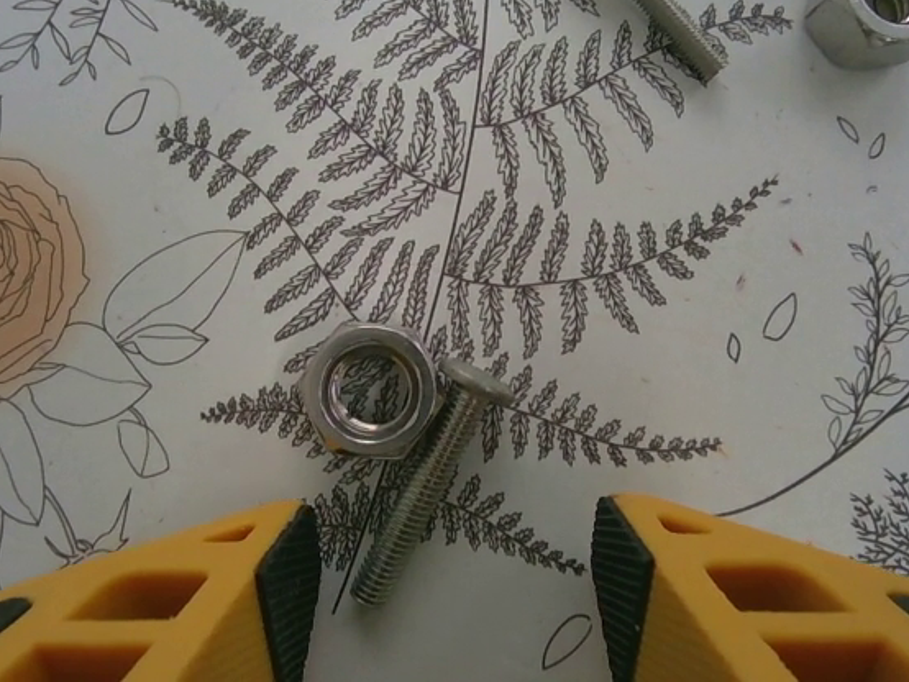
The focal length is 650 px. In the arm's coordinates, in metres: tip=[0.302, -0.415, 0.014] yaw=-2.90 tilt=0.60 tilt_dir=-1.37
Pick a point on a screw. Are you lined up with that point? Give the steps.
Screw: pixel (422, 477)
Where the gripper would land if lowered vertically: (455, 524)
Offset right in the picture: about -0.004 m
Offset up in the picture: about 0.007 m
Picture right, in the arm's axes = (cos(yaw), sin(yaw)) = (cos(-2.90), sin(-2.90)) = (-0.971, -0.239)
Picture up, in the arm's axes = (-sin(yaw), cos(yaw)) = (0.239, -0.971)
Move = offset right * picture right + offset up * picture up = -0.004 * (-0.971, -0.239) + 0.007 * (0.239, -0.971) = (0.006, -0.006) m
Target = tip + move = (0.302, -0.415) + (0.006, -0.006) = (0.308, -0.421) m
Distance to move = sqrt(0.006^2 + (-0.006)^2) = 0.008 m
Lined up (within 0.02 m)? 0.008 < 0.02, so yes
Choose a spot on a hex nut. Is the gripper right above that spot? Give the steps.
Hex nut: pixel (369, 387)
Where the gripper would land if lowered vertically: (455, 524)
Offset right in the picture: about -0.012 m
Offset up in the picture: about 0.021 m
Picture right, in the arm's axes = (cos(yaw), sin(yaw)) = (cos(-2.90), sin(-2.90)) = (-0.971, -0.239)
Picture up, in the arm's axes = (-sin(yaw), cos(yaw)) = (0.239, -0.971)
Move = offset right * picture right + offset up * picture up = -0.012 * (-0.971, -0.239) + 0.021 * (0.239, -0.971) = (0.017, -0.018) m
Target = tip + move = (0.302, -0.415) + (0.017, -0.018) = (0.319, -0.433) m
Distance to move = sqrt(0.017^2 + (-0.018)^2) = 0.025 m
Lined up (within 0.02 m)? 0.025 >= 0.02, so no
